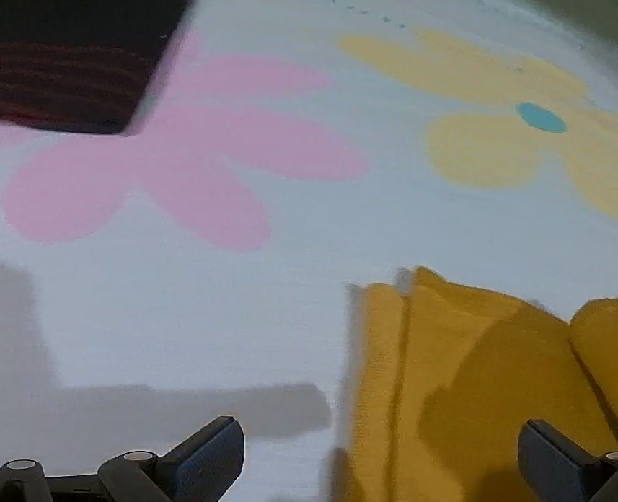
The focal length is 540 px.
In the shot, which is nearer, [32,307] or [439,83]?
[32,307]

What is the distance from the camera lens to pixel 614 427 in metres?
0.23

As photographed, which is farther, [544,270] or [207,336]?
[544,270]

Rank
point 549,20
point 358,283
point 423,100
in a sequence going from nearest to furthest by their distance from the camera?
point 358,283, point 423,100, point 549,20

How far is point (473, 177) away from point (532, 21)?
1.138 feet

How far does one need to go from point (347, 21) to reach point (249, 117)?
173mm

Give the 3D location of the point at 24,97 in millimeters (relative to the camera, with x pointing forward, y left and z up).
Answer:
(288, 176, 96)

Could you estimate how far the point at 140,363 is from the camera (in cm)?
21.4

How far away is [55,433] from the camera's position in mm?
185

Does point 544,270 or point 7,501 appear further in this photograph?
point 544,270

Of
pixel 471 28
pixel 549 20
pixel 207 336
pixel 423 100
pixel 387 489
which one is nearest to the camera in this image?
pixel 387 489

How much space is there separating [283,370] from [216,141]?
0.15m

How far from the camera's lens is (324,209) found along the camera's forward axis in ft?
0.96

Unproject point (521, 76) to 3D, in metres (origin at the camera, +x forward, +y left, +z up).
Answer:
(0.457, -0.191, 0.167)

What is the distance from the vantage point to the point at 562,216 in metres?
0.34

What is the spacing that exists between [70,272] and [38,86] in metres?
0.14

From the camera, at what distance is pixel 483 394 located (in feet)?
0.76

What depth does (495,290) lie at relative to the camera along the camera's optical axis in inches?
11.18

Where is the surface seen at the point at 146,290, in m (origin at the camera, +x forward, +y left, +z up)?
(0.237, 0.074, -0.016)

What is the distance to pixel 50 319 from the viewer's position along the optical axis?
8.51 inches

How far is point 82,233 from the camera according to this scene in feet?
0.81

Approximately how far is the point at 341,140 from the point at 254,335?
15.2 centimetres

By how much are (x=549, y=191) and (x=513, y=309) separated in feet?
0.42
